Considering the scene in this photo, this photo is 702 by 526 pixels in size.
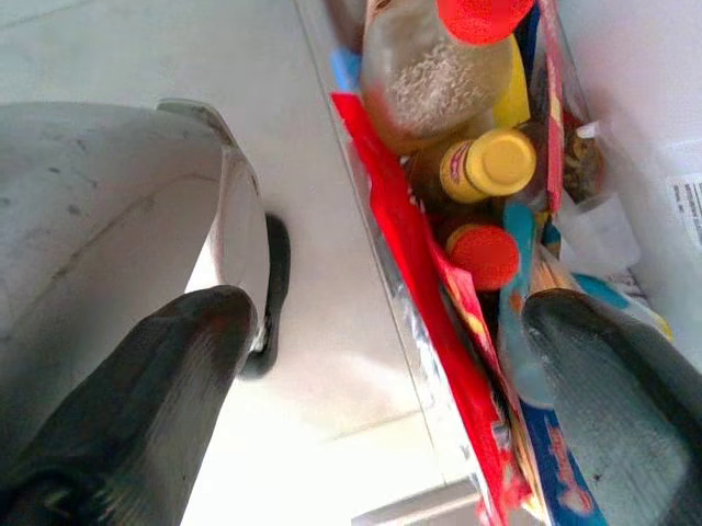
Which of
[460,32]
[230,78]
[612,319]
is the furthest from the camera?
[230,78]

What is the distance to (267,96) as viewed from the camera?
1.930 ft

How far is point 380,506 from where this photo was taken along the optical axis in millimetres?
662

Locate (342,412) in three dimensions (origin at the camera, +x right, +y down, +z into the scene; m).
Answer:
(-0.012, 0.222, 0.641)

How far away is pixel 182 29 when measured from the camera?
573 mm

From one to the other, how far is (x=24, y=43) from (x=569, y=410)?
73.1cm

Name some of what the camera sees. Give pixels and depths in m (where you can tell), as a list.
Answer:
- yellow-capped bottle (487,162): 0.184 m
- red-capped bottle (483,253)

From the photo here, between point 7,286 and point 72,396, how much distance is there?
3.3 cm

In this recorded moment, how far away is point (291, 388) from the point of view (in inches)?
24.84

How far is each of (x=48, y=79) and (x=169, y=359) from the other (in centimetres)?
67.0

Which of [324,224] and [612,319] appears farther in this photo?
[324,224]

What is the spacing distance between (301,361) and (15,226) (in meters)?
0.559

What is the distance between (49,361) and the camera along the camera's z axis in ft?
0.275

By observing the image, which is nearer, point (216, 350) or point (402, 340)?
point (216, 350)

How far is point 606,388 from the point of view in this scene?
0.071 meters

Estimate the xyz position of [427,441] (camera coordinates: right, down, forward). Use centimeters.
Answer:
(11.2, 26.9, 65.4)

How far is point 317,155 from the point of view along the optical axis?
593mm

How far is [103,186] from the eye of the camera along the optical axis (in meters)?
0.111
